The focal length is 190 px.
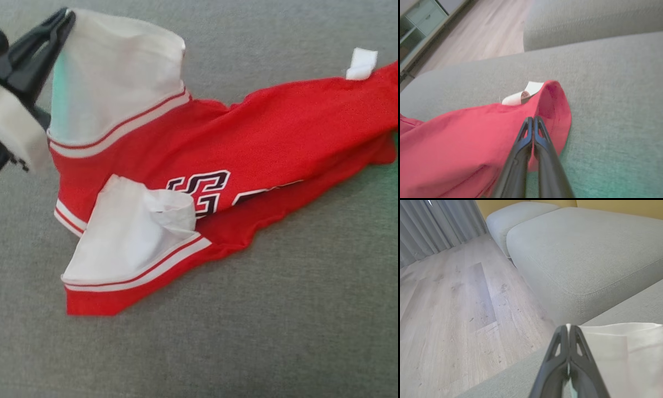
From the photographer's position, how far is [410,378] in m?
1.020

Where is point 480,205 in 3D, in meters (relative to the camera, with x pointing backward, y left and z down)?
(-2.443, 0.573, -1.083)

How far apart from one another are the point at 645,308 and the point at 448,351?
1036 millimetres

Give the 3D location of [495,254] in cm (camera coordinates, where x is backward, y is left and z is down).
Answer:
(-223.5, 37.7, -48.7)

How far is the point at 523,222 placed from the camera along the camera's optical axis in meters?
1.324

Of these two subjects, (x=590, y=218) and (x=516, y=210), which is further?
(x=516, y=210)

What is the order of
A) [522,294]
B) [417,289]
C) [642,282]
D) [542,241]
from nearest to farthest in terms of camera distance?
[642,282]
[542,241]
[522,294]
[417,289]

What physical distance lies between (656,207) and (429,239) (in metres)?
3.193

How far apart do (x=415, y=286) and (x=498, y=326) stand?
155.2 cm

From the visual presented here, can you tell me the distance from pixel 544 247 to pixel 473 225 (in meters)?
2.748

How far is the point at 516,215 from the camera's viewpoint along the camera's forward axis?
163.3 cm

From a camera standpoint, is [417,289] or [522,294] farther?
[417,289]

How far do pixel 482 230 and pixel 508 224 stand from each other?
1.931 m

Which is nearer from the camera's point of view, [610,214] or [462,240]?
[610,214]

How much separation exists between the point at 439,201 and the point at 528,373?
3327mm

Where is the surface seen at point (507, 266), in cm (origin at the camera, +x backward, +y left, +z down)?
(-181.0, 20.7, -28.8)

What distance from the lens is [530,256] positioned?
0.858 m

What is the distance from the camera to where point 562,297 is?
0.564 metres

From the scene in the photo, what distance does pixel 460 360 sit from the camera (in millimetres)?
989

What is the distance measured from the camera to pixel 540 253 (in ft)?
2.648

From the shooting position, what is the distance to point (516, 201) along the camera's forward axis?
2.417 metres

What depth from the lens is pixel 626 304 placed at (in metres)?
0.370

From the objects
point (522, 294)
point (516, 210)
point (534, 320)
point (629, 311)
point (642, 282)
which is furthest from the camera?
point (516, 210)
